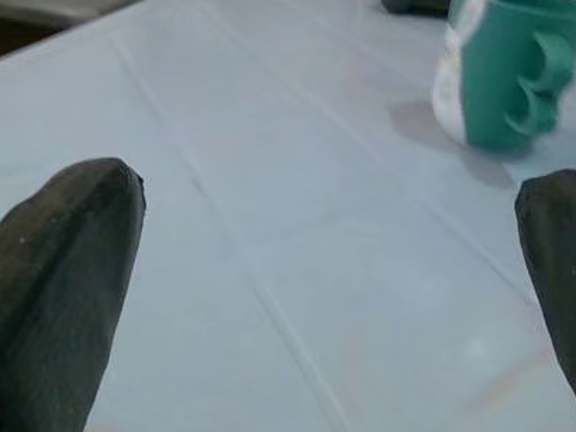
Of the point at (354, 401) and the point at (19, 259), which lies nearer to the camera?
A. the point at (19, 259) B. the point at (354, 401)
A

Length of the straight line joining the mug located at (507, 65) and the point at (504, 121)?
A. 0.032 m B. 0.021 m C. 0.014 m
A

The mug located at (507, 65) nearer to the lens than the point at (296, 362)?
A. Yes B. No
B

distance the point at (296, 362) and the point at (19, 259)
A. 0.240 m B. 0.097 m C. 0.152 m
C

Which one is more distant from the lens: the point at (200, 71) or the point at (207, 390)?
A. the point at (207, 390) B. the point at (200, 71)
B

